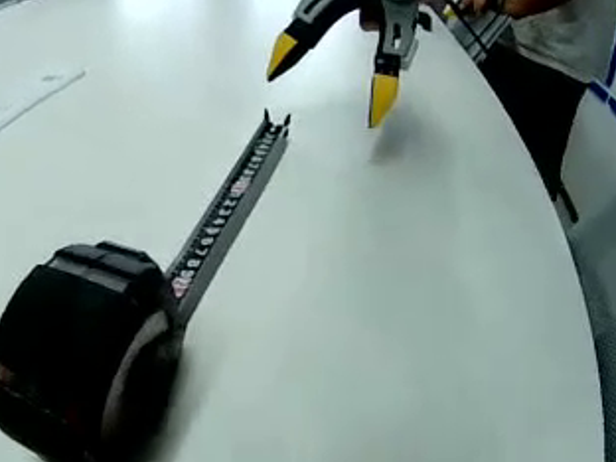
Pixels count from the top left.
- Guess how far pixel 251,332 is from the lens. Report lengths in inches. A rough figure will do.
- 9 in
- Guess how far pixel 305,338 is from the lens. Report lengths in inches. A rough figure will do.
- 9 in
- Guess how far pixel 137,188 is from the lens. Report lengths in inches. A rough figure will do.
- 11 in
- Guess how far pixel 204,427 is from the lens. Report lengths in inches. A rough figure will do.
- 7 in
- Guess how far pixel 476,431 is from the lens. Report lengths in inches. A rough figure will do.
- 8 in
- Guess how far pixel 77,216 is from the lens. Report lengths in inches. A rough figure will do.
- 10 in
